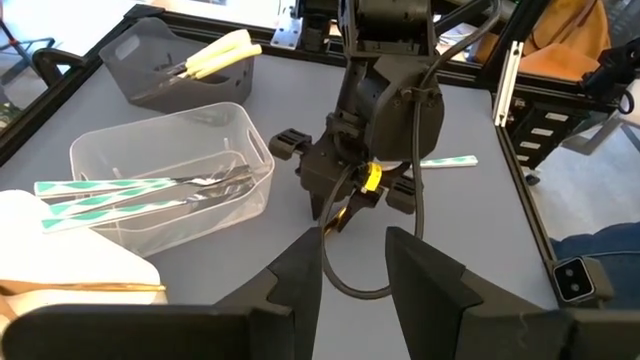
If I crop the image to keep only what lies right of the gripper, will the green-and-white striped handle @ (74, 206) still be in the crop?
[1] no
[2] yes
=> 1
Gripper yanks the green-and-white patterned handle @ (47, 189) sideways, camera view: which way does it go, left or right?
[1] left
[2] right
=> 2
Pulling the green-and-white striped handle @ (74, 206) to centre it in the picture: is the trailing edge its left or right side?
[1] right
[2] left
=> 2
